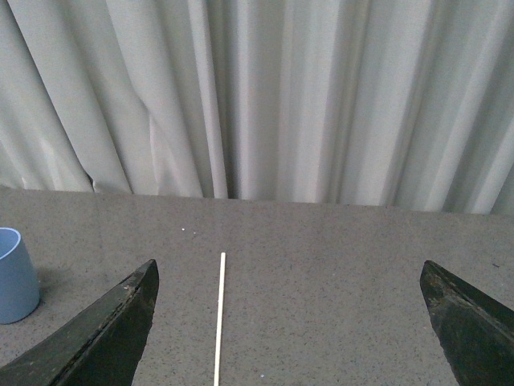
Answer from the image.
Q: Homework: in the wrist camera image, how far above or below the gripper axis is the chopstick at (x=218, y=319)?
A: 11.0 in down
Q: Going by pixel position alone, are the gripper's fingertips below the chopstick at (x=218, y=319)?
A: No
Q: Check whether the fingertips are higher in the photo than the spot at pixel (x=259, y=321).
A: Yes
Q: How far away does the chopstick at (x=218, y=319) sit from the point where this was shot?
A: Approx. 16.5 in
